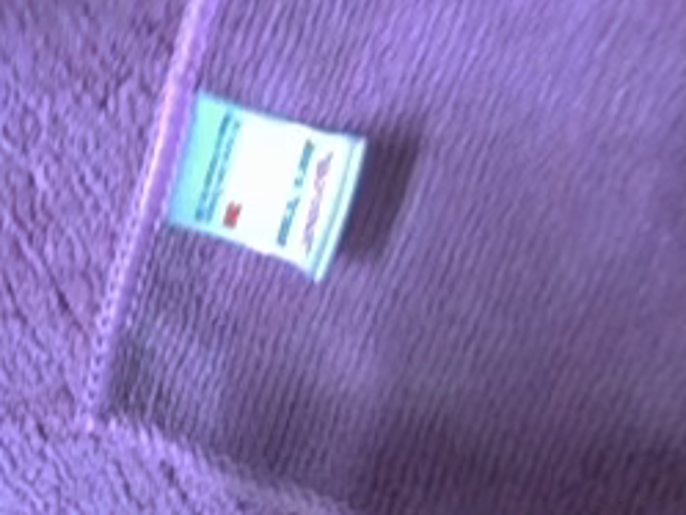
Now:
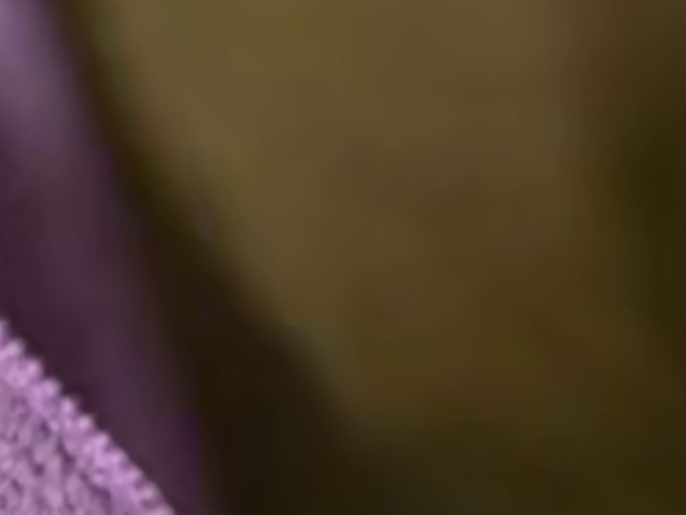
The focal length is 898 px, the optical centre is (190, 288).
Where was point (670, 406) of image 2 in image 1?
out of view
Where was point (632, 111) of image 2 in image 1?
out of view
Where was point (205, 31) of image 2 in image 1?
out of view
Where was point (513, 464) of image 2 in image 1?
out of view
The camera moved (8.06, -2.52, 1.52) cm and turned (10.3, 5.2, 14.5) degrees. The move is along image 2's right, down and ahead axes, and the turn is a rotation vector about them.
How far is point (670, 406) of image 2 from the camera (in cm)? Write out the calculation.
Match in image 1: out of view, so can't triangulate
Depth: about 14.3 cm
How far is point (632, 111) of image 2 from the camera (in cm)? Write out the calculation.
Match in image 1: out of view, so can't triangulate
Depth: about 14.7 cm
